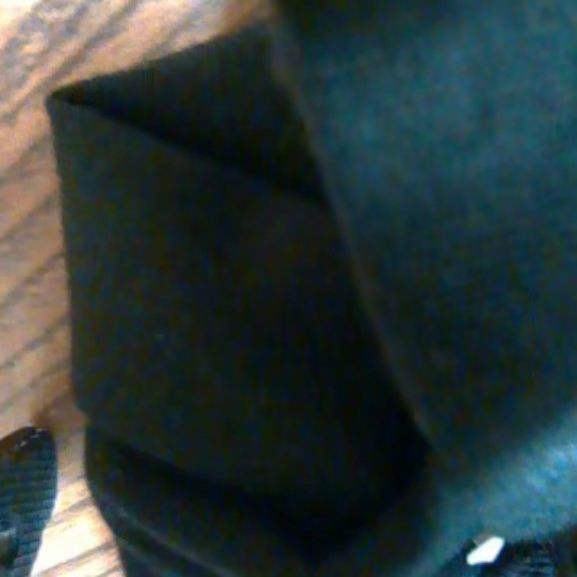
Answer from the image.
Q1. how much left or right till im lined up with the cloth at (x=468, y=211)
Tell me briefly.
A1. Something like 0.8 inches right.

